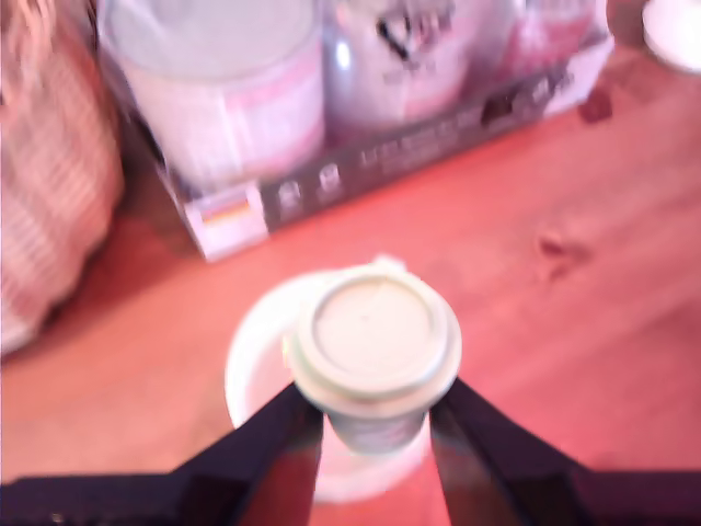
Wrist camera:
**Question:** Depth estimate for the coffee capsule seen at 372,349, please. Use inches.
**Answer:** 3.7

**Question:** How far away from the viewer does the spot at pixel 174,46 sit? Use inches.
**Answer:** 8.8

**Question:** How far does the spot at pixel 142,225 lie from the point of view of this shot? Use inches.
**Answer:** 12.4

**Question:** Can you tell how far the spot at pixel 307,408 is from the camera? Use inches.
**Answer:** 4.3

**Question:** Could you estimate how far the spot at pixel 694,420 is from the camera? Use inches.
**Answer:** 10.4

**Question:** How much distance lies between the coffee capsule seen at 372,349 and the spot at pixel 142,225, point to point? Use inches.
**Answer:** 10.3

